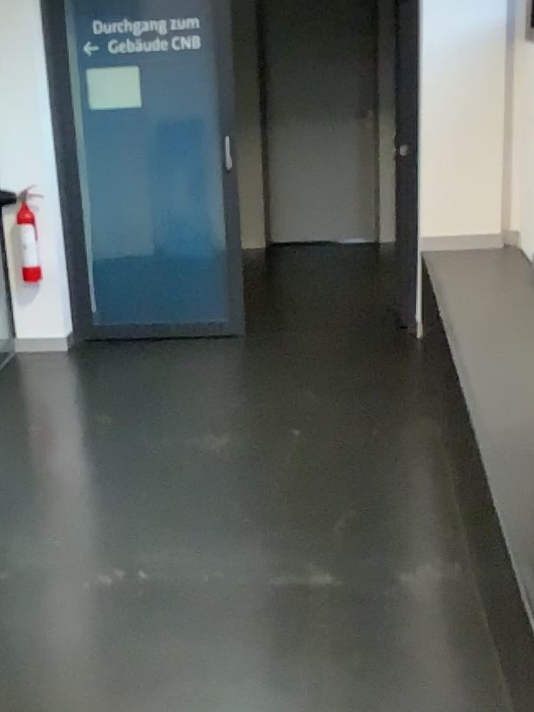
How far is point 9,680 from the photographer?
374 centimetres

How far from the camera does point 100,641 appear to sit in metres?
4.00

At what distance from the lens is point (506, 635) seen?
387cm

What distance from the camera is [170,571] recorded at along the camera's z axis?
460 cm
